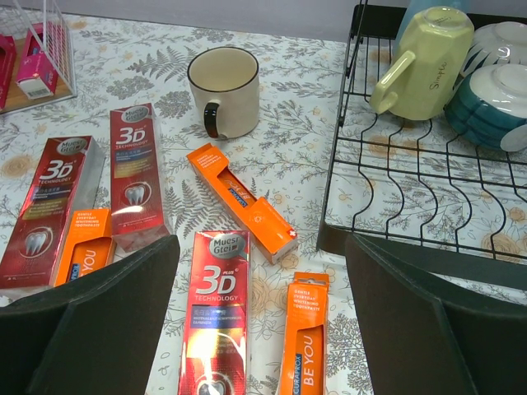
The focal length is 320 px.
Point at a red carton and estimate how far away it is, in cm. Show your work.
Position in the image: (215, 355)
Edge pixels: (186, 310), (247, 315)
Span in pixels = √((247 − 186)² + (315 − 310)²) = 61 px
True span ≈ 5.4 cm
Distance from the camera = focal length × true span / span in pixels = 320 × 5.4 / 61 = 28.3 cm
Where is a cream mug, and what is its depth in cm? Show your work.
Position in the image: (222, 73)
Edge pixels: (223, 47), (223, 137)
Span in pixels = 137 − 47 = 90 px
True span ≈ 11.8 cm
Distance from the camera = focal length × true span / span in pixels = 320 × 11.8 / 90 = 42.0 cm
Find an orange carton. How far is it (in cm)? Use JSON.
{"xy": [302, 372], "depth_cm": 27.2}
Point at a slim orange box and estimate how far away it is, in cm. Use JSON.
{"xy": [88, 250], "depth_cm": 33.6}
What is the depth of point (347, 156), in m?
0.42
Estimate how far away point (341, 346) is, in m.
0.30
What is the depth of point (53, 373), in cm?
6.4
